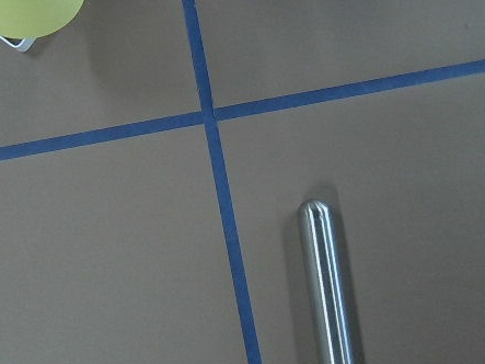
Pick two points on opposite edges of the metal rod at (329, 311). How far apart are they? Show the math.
Actual size ≈ 2.2 cm
Edge pixels: (313, 314), (345, 309)
Size in pixels = √((345 - 313)² + (314 - 309)²) = 32 px
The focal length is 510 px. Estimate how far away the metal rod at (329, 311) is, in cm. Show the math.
Depth = focal length × actual size / size in pixels = 510 × 2.2 / 32 = 35.1 cm
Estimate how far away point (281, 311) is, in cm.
37.6
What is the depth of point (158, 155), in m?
0.38
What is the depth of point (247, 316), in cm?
37.6
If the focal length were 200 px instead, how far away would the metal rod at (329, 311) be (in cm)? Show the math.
Depth = focal length × actual size / size in pixels = 200 × 2.2 / 32 = 13.8 cm
